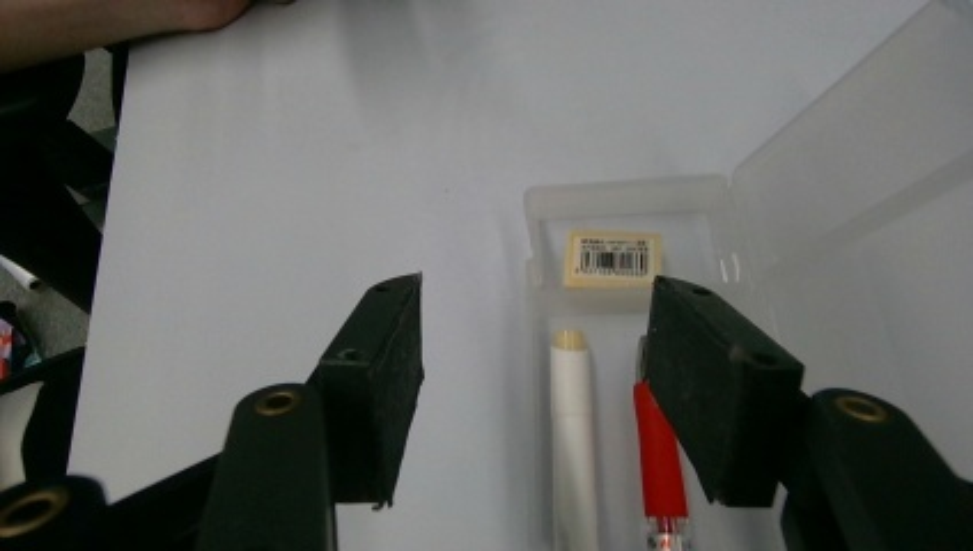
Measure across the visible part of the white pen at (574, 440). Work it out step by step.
True size ~ 1.4 cm
Opposite edges: (551, 441), (595, 440)
Size in pixels = sqrt((595 - 551)**2 + (441 - 440)**2) = 44 px
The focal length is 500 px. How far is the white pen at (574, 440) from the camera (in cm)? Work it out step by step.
Distance from the camera = focal length * true size / size in pixels = 500 * 1.4 / 44 = 15.9 cm
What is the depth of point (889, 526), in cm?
4.8
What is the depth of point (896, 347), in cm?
15.9
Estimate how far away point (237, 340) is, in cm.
19.6
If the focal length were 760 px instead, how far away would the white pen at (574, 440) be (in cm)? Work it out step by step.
Distance from the camera = focal length * true size / size in pixels = 760 * 1.4 / 44 = 24.2 cm
